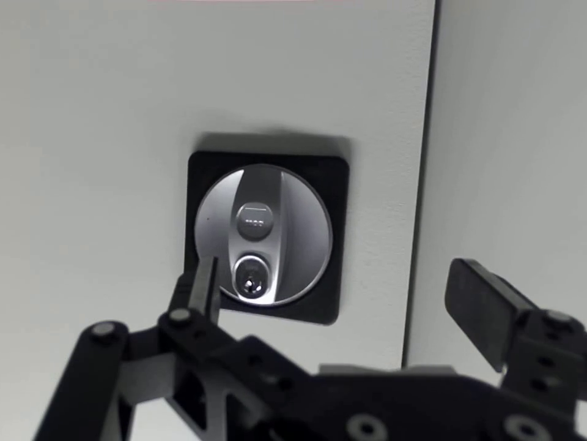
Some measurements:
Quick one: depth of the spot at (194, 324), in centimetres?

10.9 cm

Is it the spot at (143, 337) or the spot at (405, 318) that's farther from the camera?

The spot at (405, 318)

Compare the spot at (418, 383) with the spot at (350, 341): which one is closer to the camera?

The spot at (418, 383)

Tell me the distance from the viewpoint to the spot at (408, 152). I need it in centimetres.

22.4 cm

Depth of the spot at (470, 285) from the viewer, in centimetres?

14.9 cm

